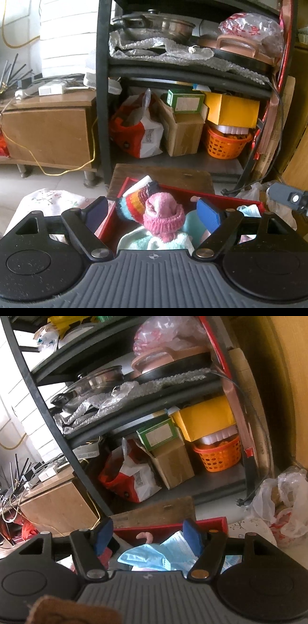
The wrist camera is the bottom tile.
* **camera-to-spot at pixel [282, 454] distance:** 64.2 cm
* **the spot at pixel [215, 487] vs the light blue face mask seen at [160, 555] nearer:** the light blue face mask seen at [160, 555]
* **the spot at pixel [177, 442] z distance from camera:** 65.2 cm
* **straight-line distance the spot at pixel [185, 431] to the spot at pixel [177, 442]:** 9.5 cm
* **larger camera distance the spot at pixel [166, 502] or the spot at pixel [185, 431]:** the spot at pixel [185, 431]
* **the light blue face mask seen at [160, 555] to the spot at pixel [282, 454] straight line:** 75.6 cm
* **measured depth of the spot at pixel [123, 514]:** 51.4 cm
